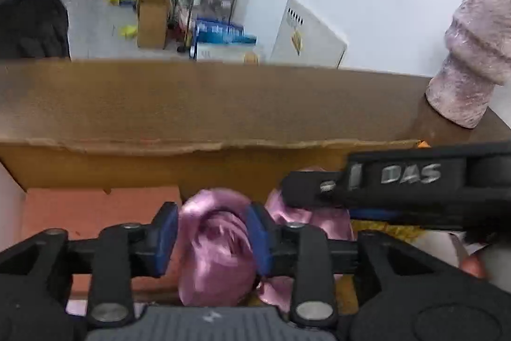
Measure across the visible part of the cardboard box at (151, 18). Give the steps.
Actual span ~ 16.5 cm
Endpoints: (138, 18), (167, 19)
Apparent span = sqrt((167 - 138)**2 + (19 - 18)**2) = 29 px
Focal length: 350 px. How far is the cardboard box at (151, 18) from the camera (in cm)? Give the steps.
Distance from the camera = focal length * actual span / apparent span = 350 * 16.5 / 29 = 199.1 cm
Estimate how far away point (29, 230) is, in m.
0.18
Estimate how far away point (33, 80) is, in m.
0.34
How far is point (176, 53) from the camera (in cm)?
199.3
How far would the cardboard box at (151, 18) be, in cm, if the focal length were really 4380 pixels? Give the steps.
Distance from the camera = focal length * actual span / apparent span = 4380 * 16.5 / 29 = 2492.1 cm
